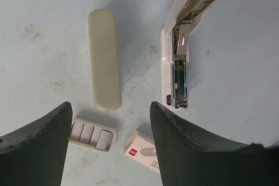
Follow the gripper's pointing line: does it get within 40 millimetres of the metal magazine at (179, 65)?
No.
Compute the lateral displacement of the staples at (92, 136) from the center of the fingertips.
Left by 23 millimetres.
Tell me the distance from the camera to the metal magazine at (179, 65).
Approximately 221 millimetres.
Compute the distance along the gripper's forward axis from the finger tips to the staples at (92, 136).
Approximately 23 millimetres.
